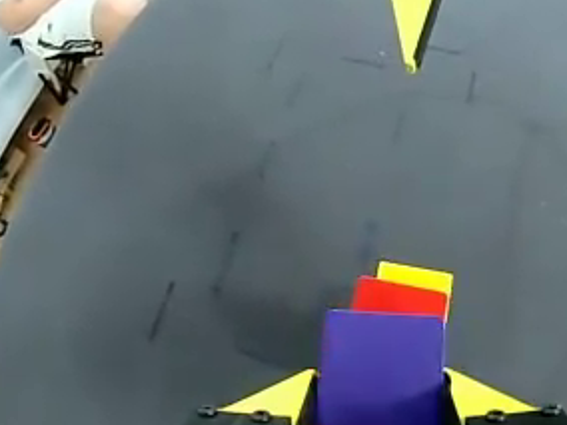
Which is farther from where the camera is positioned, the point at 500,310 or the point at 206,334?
the point at 206,334

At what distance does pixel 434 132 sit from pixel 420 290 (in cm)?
18.7

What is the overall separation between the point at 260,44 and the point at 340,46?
70 millimetres

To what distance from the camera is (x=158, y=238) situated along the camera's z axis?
29.1cm

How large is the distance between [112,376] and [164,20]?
1.080ft

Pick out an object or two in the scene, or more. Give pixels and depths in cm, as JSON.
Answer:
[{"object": "purple cube", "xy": [382, 370], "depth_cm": 9.7}]

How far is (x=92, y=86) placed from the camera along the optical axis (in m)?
0.370

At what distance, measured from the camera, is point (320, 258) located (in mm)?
264

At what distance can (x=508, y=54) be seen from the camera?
30.4cm

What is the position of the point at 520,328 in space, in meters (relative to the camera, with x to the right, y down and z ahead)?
(0.142, 0.073, 0.221)

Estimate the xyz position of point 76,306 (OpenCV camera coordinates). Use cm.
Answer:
(-15.7, 6.7, 28.2)

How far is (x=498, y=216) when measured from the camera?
0.252m

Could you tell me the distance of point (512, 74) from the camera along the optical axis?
29.5cm

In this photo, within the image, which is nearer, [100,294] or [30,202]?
[100,294]

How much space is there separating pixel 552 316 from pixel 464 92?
0.592 feet

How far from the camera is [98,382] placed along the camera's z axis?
25.8 cm

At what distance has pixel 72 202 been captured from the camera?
0.319 meters

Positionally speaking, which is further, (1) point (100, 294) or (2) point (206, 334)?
(1) point (100, 294)
